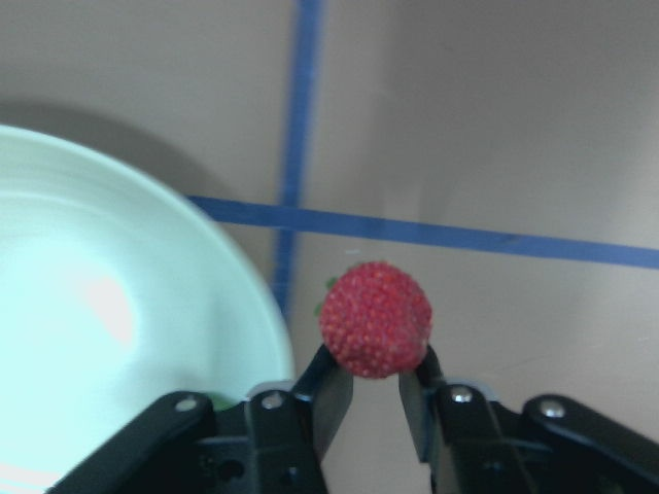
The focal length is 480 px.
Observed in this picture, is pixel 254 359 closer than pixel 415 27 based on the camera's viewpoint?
No

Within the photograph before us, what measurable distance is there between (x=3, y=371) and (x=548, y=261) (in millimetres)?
227

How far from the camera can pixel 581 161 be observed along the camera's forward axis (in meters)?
0.199

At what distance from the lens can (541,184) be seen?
0.200m

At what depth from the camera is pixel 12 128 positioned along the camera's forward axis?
0.154 meters

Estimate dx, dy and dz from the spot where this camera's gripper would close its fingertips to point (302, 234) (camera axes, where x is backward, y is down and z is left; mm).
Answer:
(-30, -43, 25)

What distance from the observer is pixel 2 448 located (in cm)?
19.4

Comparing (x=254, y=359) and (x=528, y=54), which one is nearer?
(x=528, y=54)

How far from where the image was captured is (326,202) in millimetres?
186

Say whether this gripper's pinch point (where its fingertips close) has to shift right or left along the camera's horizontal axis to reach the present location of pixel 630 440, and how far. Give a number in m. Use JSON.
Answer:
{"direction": "right", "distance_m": 0.047}

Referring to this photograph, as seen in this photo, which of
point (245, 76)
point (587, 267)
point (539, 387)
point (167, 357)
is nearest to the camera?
point (245, 76)

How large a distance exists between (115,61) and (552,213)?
17.7cm

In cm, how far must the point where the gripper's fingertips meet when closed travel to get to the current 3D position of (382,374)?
2.8

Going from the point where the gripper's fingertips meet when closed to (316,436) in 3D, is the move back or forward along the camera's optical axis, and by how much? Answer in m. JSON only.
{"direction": "back", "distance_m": 0.041}

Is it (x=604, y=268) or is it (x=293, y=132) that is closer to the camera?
(x=293, y=132)

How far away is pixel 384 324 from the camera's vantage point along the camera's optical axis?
131 mm

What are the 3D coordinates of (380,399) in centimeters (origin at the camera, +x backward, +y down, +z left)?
(-22.7, 7.3, -2.0)

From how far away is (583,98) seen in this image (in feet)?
0.621

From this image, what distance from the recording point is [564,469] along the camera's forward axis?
0.099 metres

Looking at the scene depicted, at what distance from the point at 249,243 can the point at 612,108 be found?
0.155 metres

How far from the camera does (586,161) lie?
20.0 centimetres

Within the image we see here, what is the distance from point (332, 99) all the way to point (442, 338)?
0.117m

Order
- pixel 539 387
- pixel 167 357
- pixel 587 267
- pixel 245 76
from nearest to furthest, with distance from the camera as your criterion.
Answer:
1. pixel 245 76
2. pixel 167 357
3. pixel 587 267
4. pixel 539 387

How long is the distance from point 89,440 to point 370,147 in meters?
0.163

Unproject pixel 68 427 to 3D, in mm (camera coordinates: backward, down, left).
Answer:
(-192, 73, 108)

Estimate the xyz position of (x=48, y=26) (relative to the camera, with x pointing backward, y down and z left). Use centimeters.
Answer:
(-14.8, -6.8, 8.9)

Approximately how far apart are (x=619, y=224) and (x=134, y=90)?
0.205 meters
